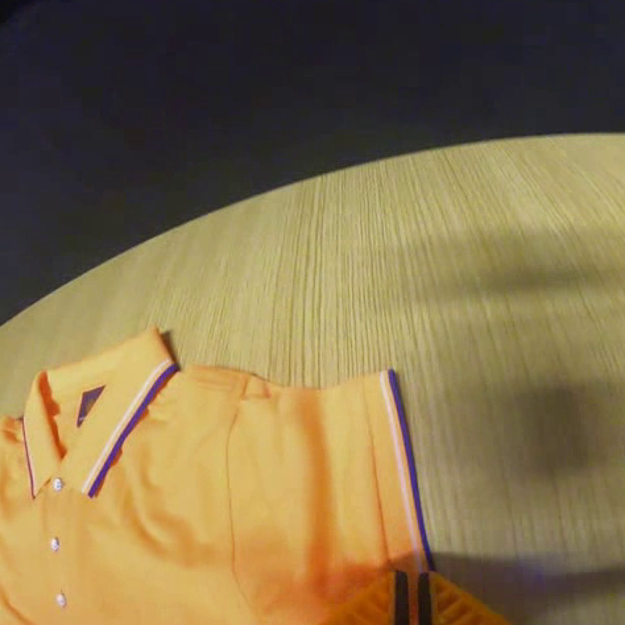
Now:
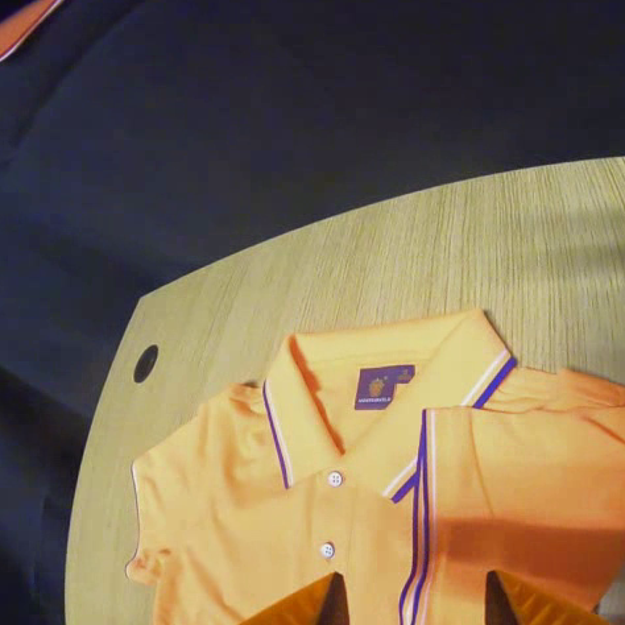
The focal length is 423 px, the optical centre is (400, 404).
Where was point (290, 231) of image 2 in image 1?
[66, 283]
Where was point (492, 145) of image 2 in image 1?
[202, 189]
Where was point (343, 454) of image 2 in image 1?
[61, 463]
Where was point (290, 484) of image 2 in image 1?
[35, 494]
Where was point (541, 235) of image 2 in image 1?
[222, 262]
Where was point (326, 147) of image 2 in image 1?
[79, 206]
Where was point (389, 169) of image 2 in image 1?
[128, 221]
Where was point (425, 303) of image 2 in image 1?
[130, 333]
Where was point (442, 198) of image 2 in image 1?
[167, 242]
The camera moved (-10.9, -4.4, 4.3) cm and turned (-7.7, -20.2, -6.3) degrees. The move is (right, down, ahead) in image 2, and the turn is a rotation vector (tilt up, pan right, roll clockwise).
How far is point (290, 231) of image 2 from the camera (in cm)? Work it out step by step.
In image 1: (66, 283)
Lens distortion: too large to triangulate
Depth ≈ 40.5 cm
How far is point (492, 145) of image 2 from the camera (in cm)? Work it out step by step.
In image 1: (202, 189)
Lens distortion: too large to triangulate
Depth ≈ 25.9 cm
